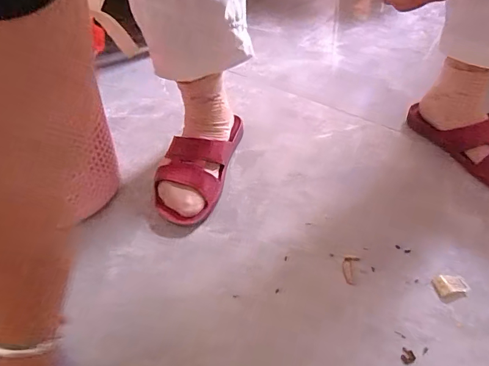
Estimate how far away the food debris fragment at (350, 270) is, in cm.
48.2
